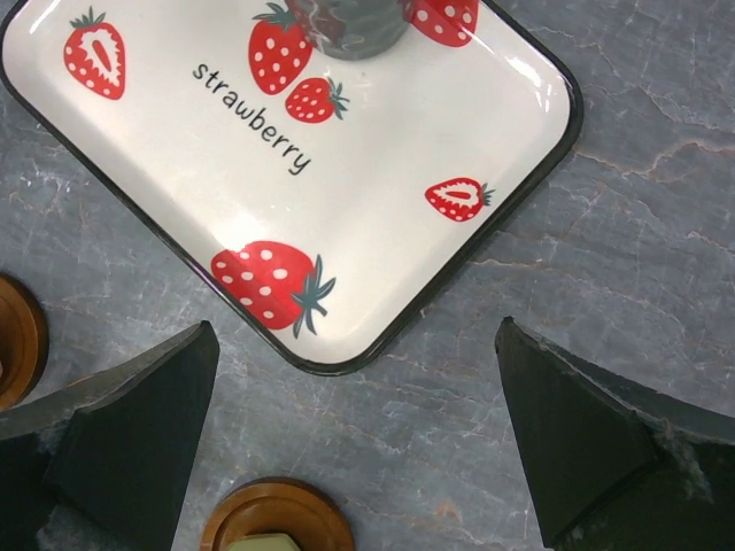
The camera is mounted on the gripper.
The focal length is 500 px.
Seen from the camera, the spot at pixel (598, 282) lies at a depth of 33.6 centimeters.
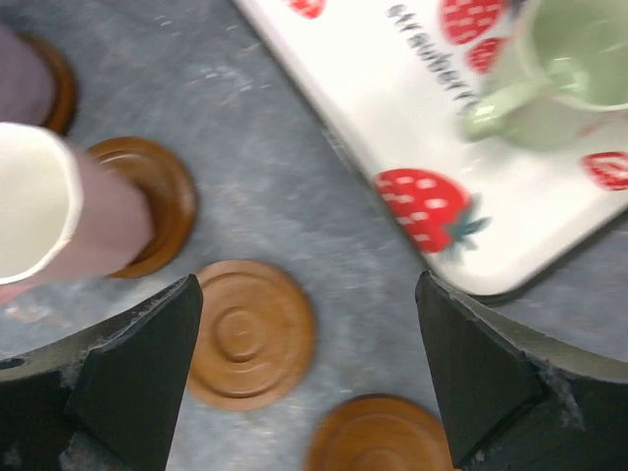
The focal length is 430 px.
Seen from the camera, the spot at pixel (125, 391) lies at a depth of 8.9 centimeters.
